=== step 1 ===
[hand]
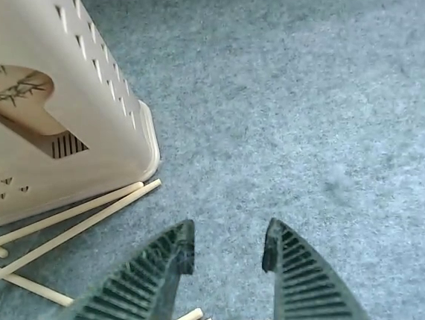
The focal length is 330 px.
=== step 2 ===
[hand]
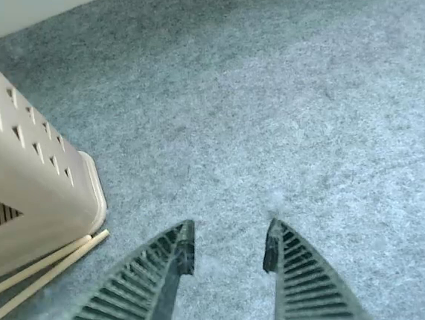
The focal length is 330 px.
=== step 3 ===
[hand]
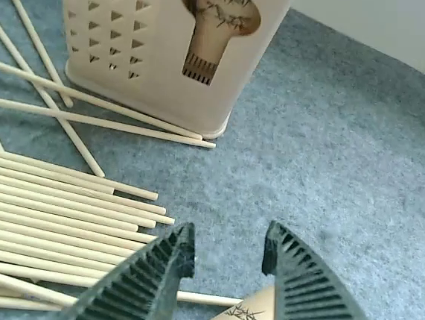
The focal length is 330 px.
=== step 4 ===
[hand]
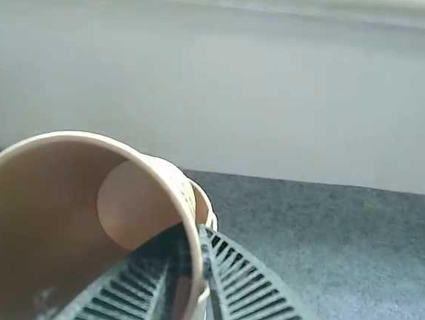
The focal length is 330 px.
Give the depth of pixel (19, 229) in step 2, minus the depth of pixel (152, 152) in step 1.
-1.5 in.
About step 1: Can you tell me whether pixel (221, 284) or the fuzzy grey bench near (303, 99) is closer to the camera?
Pixel (221, 284).
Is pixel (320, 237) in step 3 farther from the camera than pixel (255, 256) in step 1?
Yes.
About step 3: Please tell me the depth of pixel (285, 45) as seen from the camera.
15.6 in.
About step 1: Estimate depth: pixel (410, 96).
9.5 in.
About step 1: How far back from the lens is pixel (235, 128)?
9.9 in.
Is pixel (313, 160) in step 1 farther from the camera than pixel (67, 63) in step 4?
No.
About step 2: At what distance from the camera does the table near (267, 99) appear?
10.9 in.
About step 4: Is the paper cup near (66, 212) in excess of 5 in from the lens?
Yes.
